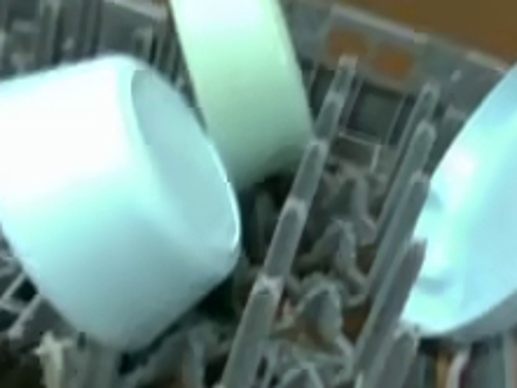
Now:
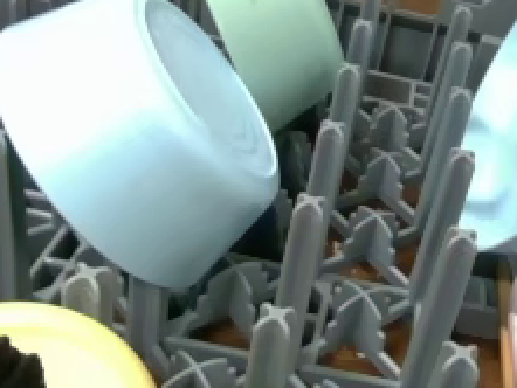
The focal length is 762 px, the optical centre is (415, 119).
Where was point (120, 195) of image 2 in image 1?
[87, 262]
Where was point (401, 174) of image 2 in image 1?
[355, 243]
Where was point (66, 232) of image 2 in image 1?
[25, 279]
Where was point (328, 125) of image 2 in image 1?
[292, 203]
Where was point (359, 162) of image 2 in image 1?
[317, 226]
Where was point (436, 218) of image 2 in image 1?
[384, 299]
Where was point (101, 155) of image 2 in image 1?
[75, 224]
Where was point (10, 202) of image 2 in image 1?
out of view
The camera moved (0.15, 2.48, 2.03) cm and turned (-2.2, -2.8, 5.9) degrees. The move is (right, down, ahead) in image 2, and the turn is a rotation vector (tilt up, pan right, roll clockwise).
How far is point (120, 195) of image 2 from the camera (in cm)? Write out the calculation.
In image 1: (87, 262)
Lens distortion: small
Without the rotation = (87, 262) rotated by (2.2, 2.8, -5.9) degrees = (147, 260)
Shift in y = 260 - 195 = 65 px
Pixels from centre = 260 - 119 = 141 px
Depth = (focal length × move down - pixels from centre × move ahead) / shift = (762 × 2.48 - 141 × 2.03) / 65 = (1889.76 - 286.23) / 65 = 1603.53 / 65 = 24.7 cm
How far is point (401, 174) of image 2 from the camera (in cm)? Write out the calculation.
In image 1: (355, 243)
Lens distortion: small
Without the rotation = (355, 243) rotated by (2.2, 2.8, -5.9) degrees = (404, 216)
Shift in y = 216 - 174 = 42 px
Pixels from centre = 216 - 119 = 97 px
Depth = (focal length × move down - pixels from centre × move ahead) / shift = (762 × 2.48 - 97 × 2.03) / 42 = (1889.76 - 196.91) / 42 = 1692.85 / 42 = 40.3 cm
